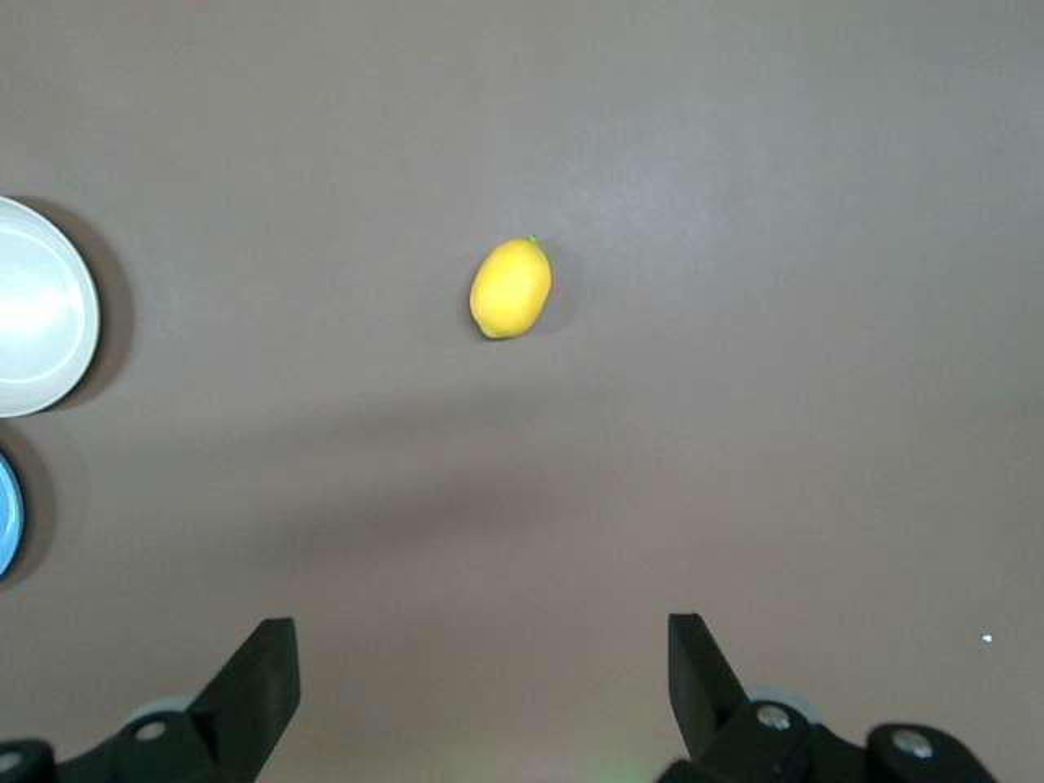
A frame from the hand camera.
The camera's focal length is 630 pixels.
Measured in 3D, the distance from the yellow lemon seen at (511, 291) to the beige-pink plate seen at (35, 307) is 43.5cm.
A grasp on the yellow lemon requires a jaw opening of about 7.5cm.
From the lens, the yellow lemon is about 51.4cm away.
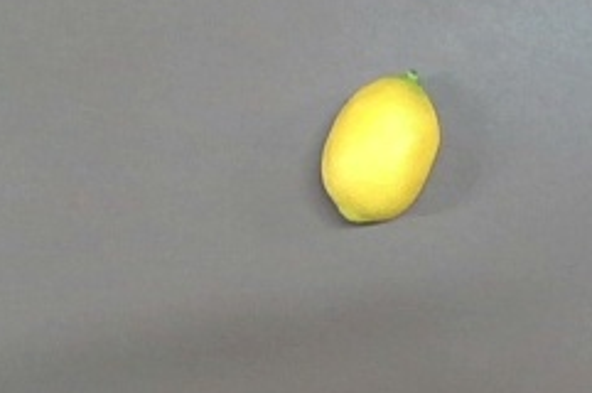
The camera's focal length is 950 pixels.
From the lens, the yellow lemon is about 52.9cm away.
